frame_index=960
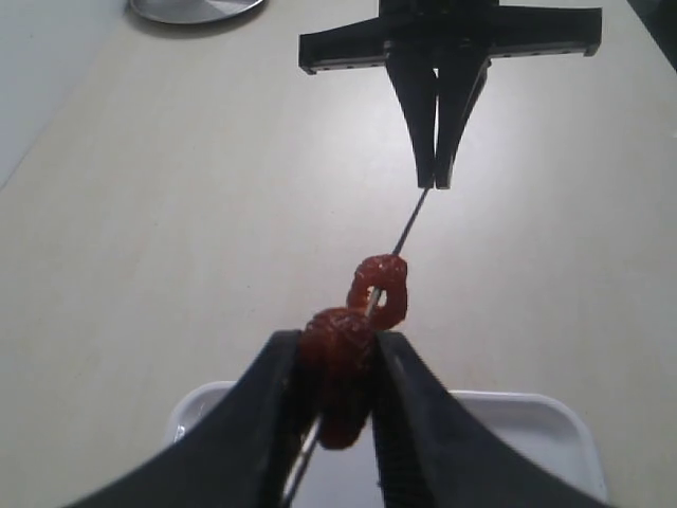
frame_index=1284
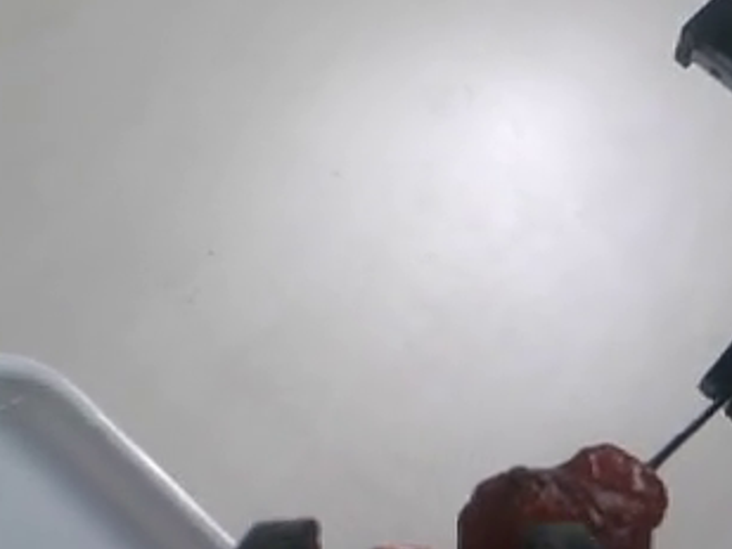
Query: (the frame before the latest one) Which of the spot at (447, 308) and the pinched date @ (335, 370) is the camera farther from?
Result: The spot at (447, 308).
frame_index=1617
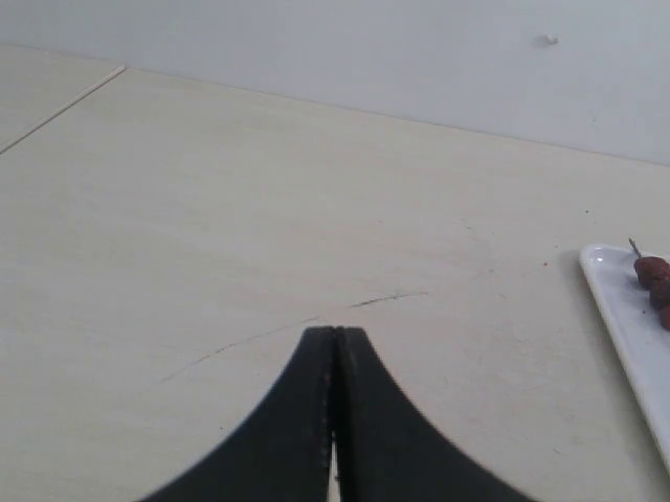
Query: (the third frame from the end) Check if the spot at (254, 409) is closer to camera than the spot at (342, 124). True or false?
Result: True.
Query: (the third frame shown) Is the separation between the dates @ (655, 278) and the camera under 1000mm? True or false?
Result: True.
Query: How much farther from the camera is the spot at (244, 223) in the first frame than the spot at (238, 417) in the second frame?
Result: 71mm.
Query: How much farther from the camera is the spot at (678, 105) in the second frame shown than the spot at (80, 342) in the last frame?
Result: 344mm.
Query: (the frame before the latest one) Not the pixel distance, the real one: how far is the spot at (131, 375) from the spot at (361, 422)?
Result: 87mm.
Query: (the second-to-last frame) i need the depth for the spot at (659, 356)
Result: 537mm.
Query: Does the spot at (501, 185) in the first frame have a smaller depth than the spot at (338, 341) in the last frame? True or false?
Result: False.
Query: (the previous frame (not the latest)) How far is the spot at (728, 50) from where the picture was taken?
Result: 341mm.
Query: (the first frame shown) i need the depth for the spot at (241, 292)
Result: 405mm.
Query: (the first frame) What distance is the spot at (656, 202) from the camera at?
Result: 457mm.
